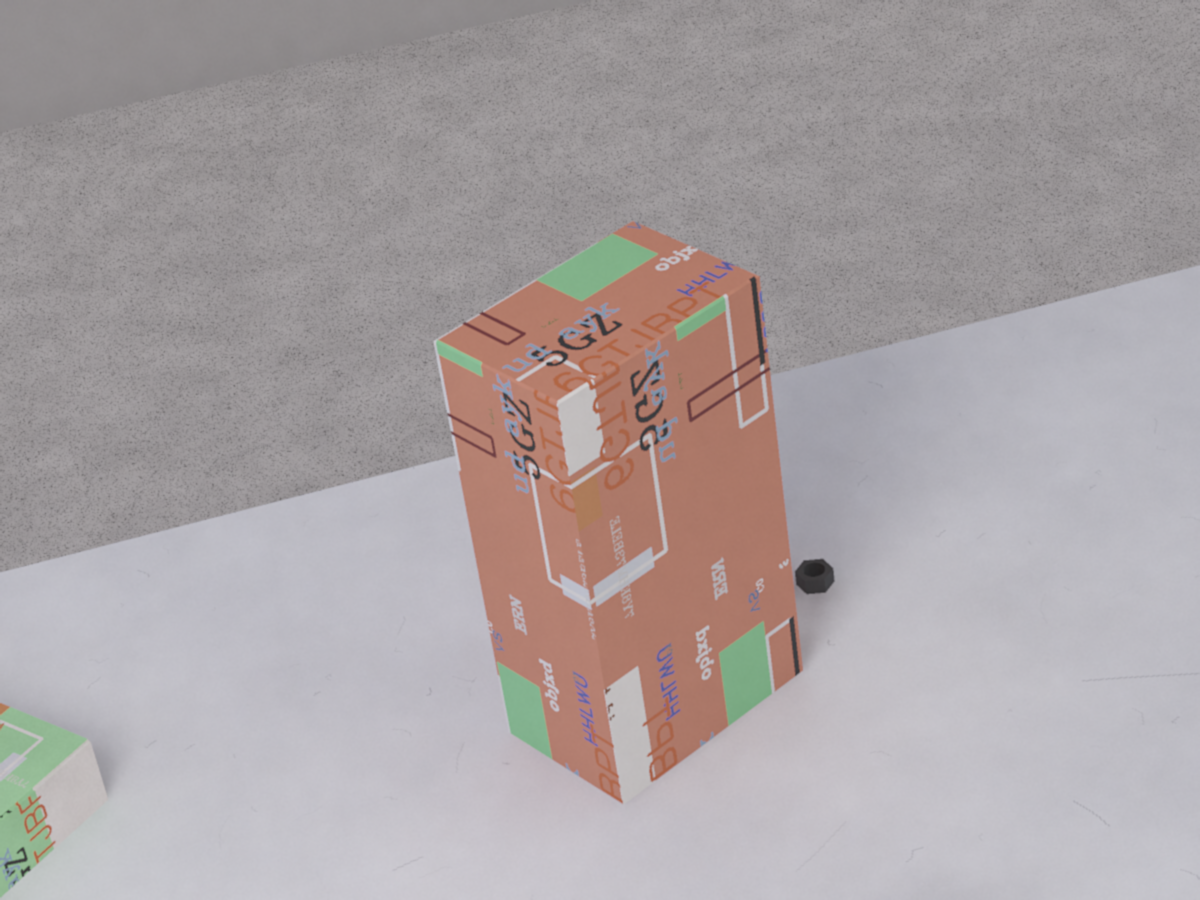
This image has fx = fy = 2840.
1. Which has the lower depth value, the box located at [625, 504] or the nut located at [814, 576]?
In the comparison between the box located at [625, 504] and the nut located at [814, 576], the closer to the camera is the box.
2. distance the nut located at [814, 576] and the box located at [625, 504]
Measured point to point, the nut located at [814, 576] and the box located at [625, 504] are 170 mm apart.
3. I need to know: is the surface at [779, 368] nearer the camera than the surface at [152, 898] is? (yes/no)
no
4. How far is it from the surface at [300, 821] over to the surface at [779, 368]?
The distance separating the surface at [300, 821] and the surface at [779, 368] is roughly 1747 mm.
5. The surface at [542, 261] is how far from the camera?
The range from the camera to the surface at [542, 261] is 2935 mm.
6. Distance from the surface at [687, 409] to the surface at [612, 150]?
The actual distance between the surface at [612, 150] and the surface at [687, 409] is close to 2188 mm.
